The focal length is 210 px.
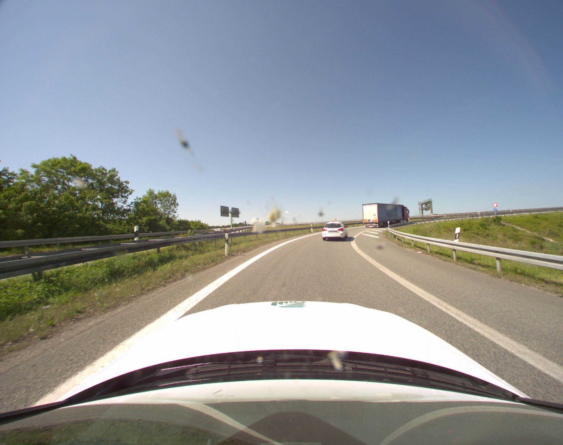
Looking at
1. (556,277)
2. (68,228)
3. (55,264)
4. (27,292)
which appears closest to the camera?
(27,292)

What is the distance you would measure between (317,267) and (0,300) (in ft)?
23.1

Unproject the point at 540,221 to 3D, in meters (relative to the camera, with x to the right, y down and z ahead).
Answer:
(53.56, 0.16, 44.15)

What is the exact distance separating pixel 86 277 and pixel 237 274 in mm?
3710

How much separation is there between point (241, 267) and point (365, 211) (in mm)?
30741

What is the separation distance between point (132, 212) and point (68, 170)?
686 centimetres

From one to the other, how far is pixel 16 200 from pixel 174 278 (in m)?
17.7

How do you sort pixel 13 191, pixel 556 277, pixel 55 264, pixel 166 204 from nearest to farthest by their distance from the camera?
pixel 55 264, pixel 556 277, pixel 13 191, pixel 166 204

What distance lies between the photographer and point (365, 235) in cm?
2246

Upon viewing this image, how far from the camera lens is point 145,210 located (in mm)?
28003

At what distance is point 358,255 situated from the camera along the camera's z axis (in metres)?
9.76

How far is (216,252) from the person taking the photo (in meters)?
10.3

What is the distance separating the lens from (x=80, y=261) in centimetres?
516

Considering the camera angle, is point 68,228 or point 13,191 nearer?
point 13,191

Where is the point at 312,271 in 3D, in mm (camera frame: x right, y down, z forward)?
(830, 1561, 6578)

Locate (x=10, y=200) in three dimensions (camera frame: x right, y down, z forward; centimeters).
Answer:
(-1899, -143, 1454)

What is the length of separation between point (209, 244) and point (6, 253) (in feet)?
33.7

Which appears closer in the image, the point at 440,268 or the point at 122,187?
the point at 440,268

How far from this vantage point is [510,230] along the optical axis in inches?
1519

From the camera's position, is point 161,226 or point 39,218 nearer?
point 39,218

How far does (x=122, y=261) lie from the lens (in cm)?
682

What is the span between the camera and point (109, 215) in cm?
2264

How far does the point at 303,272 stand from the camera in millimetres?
6507
